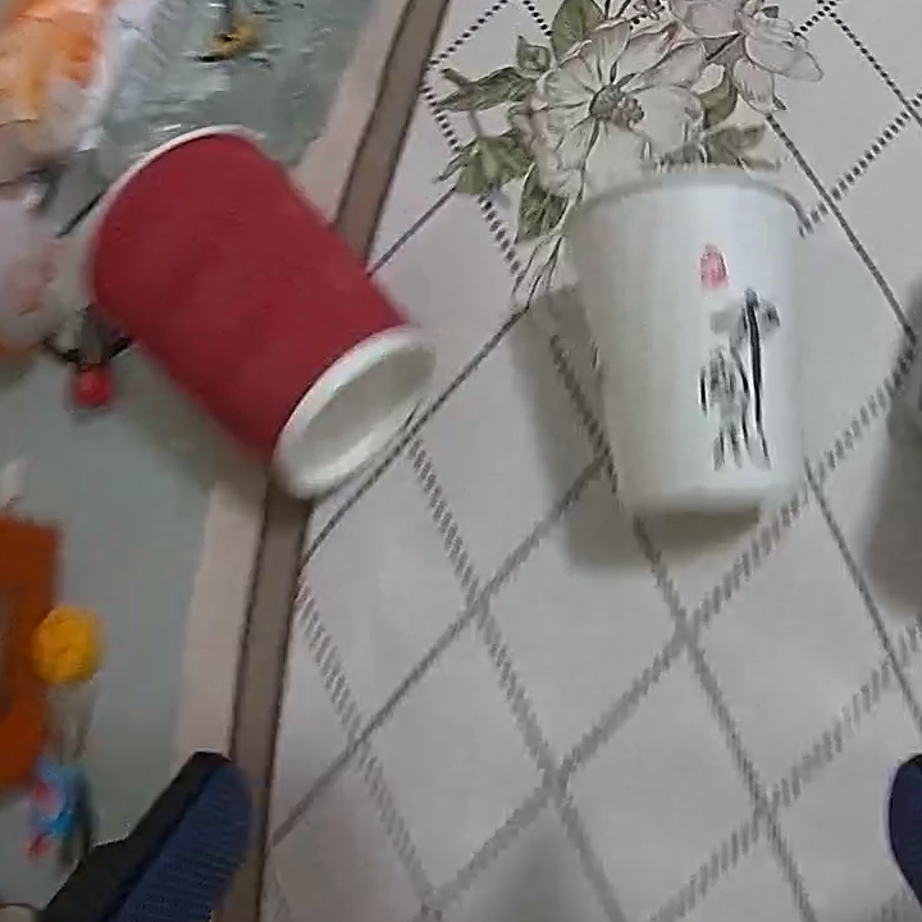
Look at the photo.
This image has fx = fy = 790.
(1) A cursor meant for the white printed cup near (701, 352) was placed on the red paper cup near (254, 314) by mistake. Which direction, as seen in this photo, corrects it: left or right?
Solution: Right.
(2) If the white printed cup near (701, 352) were moved halfway toward the red paper cup near (254, 314), would it then be right of the red paper cup near (254, 314) in the camera's view?
Solution: Yes.
